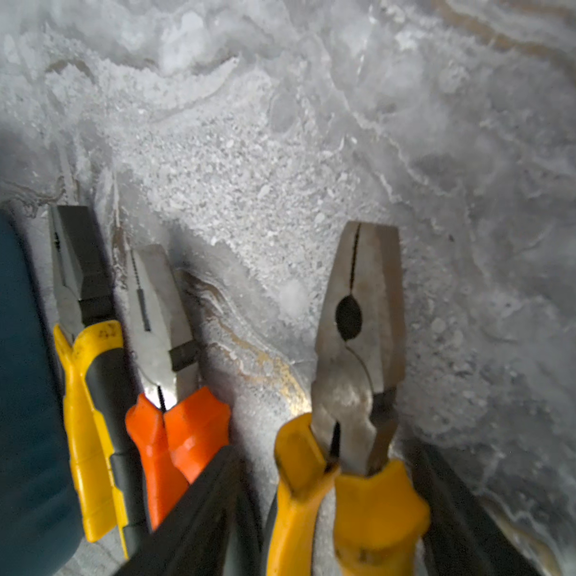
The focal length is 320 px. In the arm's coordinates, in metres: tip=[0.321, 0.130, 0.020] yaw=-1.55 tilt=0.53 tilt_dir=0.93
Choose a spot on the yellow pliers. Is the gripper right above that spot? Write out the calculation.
Yellow pliers: at (332, 445)
Where the gripper would land: (331, 465)
Error right in the image ≈ 0.003 m
Error up in the image ≈ 0.011 m
Image right, in the arm's axes = (cos(yaw), sin(yaw)) = (cos(-1.55), sin(-1.55)) = (0.021, -1.000)
Image up, in the arm's axes = (-sin(yaw), cos(yaw)) = (1.000, 0.021)
Move = error right · image right + error up · image up = 0.003 · (0.021, -1.000) + 0.011 · (1.000, 0.021) = (0.011, -0.003) m
New position = tip + move = (0.321, 0.130) + (0.011, -0.003) = (0.332, 0.127) m
Distance to move = √(0.011² + (-0.003)²) = 0.011 m
Lined up (within 0.02 m)? 0.011 < 0.02, so yes
